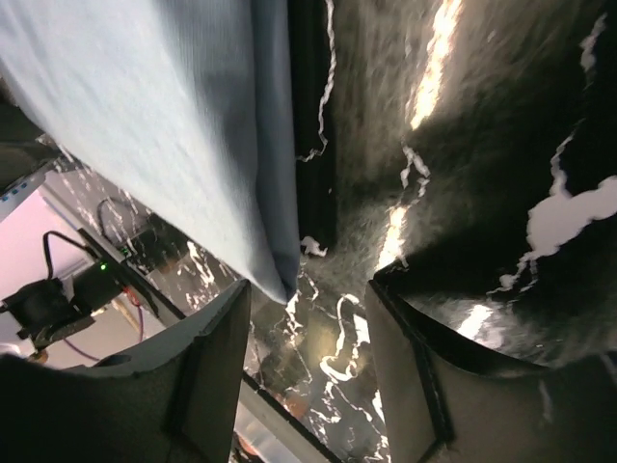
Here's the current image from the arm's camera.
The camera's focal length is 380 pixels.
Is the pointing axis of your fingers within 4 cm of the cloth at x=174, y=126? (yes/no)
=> no
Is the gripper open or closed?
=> It is open.
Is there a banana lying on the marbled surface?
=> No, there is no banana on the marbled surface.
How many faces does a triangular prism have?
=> Five faces
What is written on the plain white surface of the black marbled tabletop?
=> The tabletop isn't plain white; it is dark with pale, marble-like veins, and no writing is visible on it.
